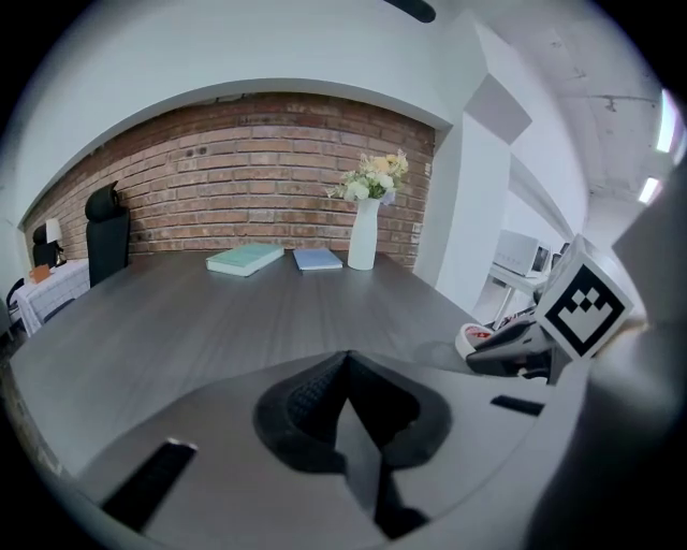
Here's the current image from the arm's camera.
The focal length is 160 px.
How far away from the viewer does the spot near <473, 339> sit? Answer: Around 234 millimetres.
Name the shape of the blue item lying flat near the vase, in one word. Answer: Rectangular
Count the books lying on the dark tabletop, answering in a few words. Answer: Two books
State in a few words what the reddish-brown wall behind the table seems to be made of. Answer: Brick with mortar
